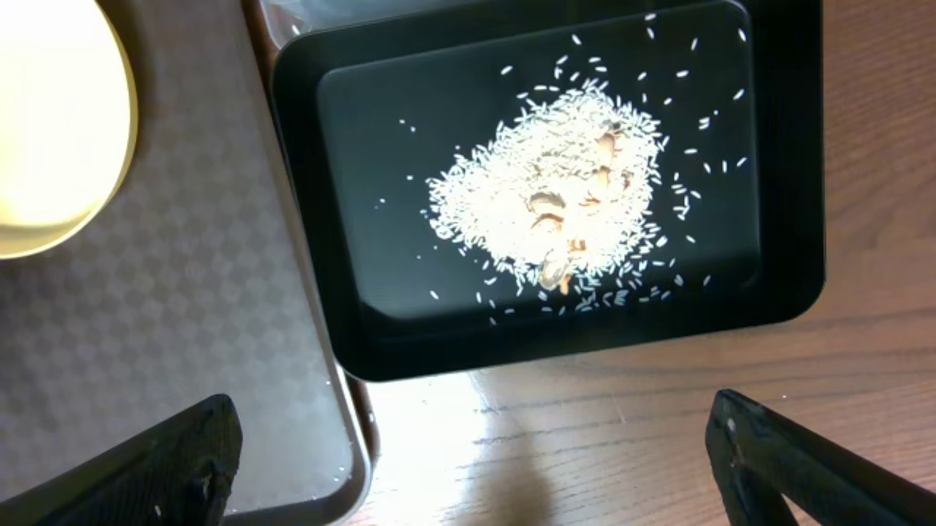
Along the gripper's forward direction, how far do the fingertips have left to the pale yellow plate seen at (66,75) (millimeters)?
Around 219 mm to go.
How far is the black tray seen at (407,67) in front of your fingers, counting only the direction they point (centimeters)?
Something like 22.0 cm.
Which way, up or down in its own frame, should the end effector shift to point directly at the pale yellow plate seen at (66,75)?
It's up.
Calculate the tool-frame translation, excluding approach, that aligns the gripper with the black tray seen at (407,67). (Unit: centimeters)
It's 3.4 cm to the left and 5.9 cm up in the gripper's frame.
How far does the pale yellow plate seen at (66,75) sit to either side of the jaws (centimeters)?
Something like 23.2 cm to the left.
